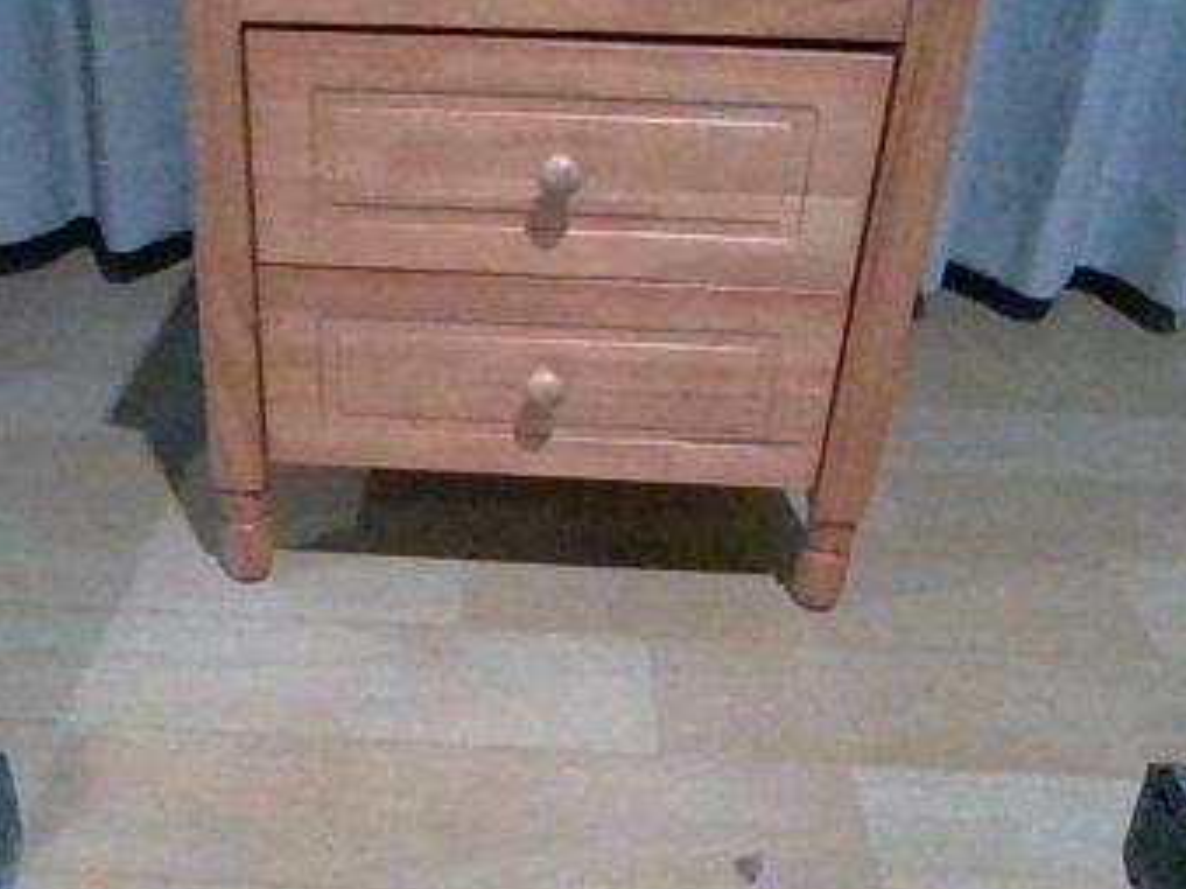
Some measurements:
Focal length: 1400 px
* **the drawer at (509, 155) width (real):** 0.133 m
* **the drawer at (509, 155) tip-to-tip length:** 0.360 m
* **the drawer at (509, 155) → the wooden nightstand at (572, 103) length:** 0.047 m
